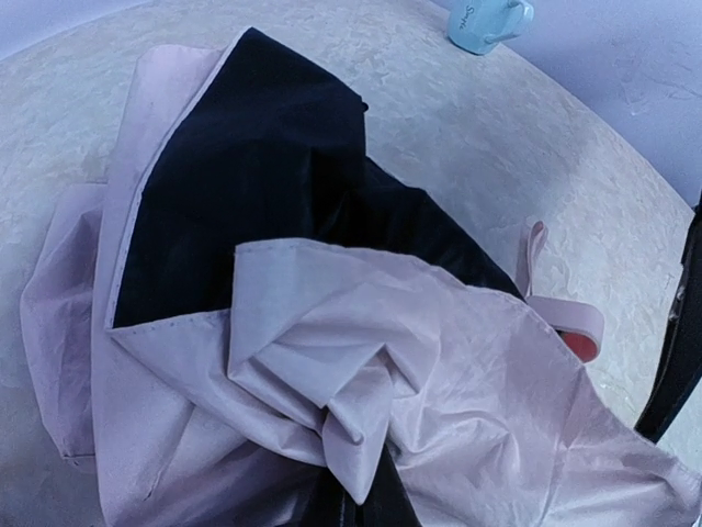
Question: Can you see whether the spot at x=57, y=436 or the spot at x=465, y=41 is farther from the camera?
Answer: the spot at x=465, y=41

Question: Which is the far one, the spot at x=550, y=261 or the spot at x=233, y=468?
Answer: the spot at x=550, y=261

Question: Camera-to-spot at x=29, y=244 range? (Unit: cm)
Answer: 15.7 centimetres

Question: More than 20 centimetres between the camera and the spot at x=364, y=265? Write 1 for yes and 0 for no.
Answer: 0

